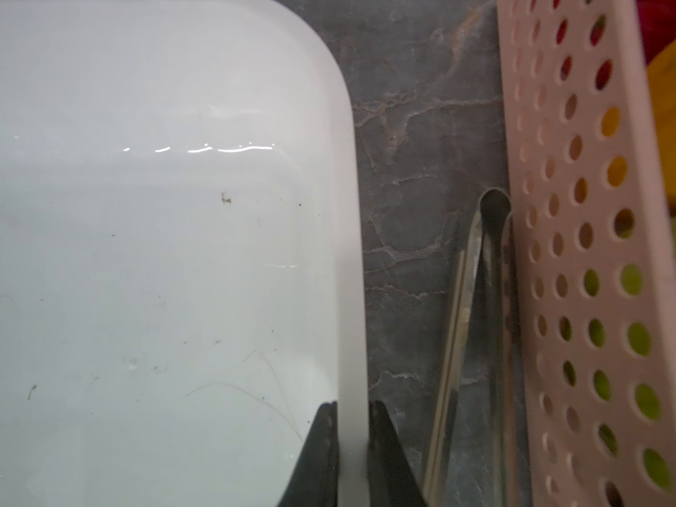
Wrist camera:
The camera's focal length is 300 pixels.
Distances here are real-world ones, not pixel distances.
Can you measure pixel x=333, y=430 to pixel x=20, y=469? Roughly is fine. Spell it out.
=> sixteen centimetres
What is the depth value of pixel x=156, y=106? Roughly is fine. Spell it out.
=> fourteen centimetres
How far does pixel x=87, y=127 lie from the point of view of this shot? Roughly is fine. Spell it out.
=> fifteen centimetres
